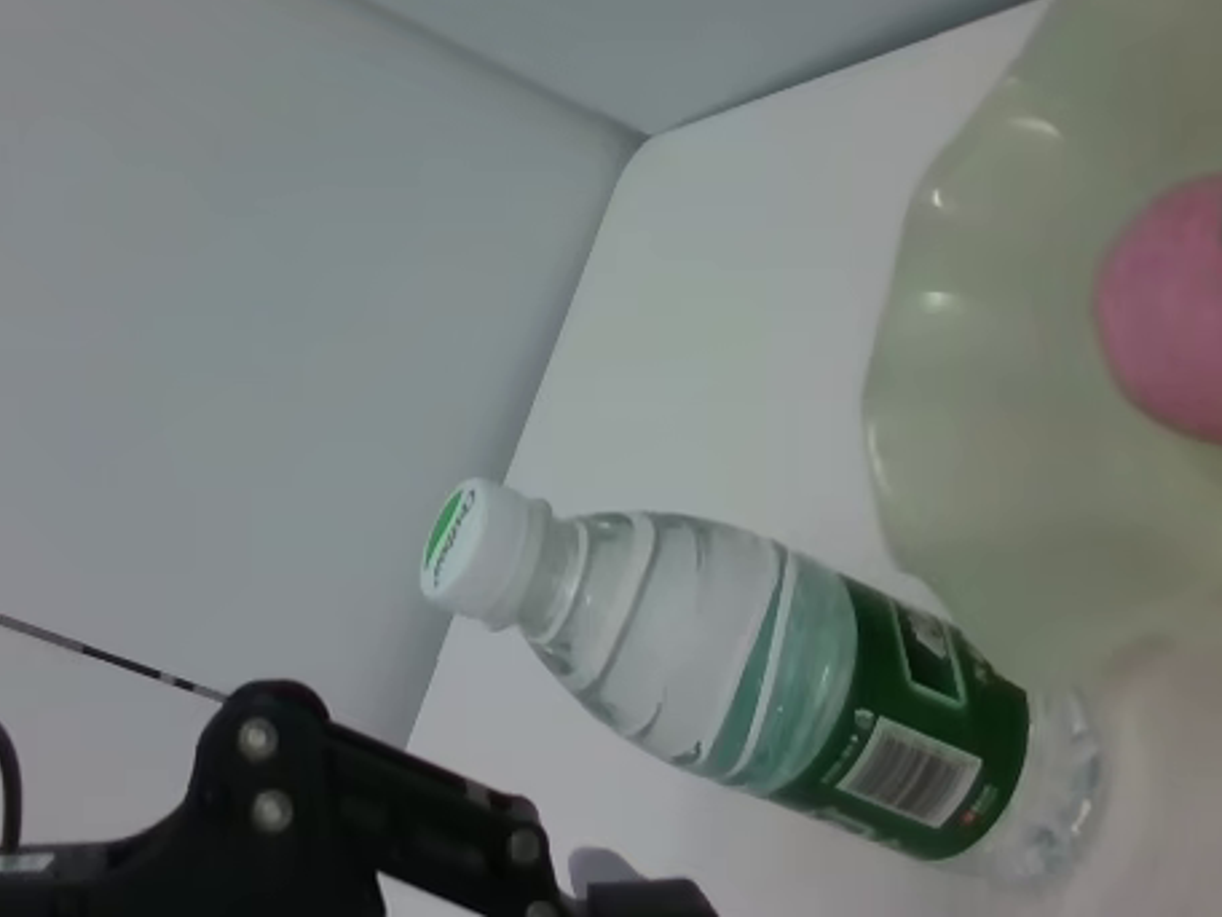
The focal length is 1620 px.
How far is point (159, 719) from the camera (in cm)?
80.6
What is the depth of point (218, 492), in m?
0.819
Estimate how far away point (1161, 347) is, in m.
0.381
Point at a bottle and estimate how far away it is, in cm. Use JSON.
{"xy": [746, 671], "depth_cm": 38.0}
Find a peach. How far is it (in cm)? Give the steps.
Pixel: (1193, 304)
Edges: (1188, 183), (1188, 433)
Size in pixels = 433 − 183 = 250 px
True size ≈ 5.9 cm
Depth = focal length × true size ÷ size in pixels = 1620 × 5.9 ÷ 250 = 38.2 cm
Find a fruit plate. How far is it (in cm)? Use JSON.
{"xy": [1000, 384], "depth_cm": 46.2}
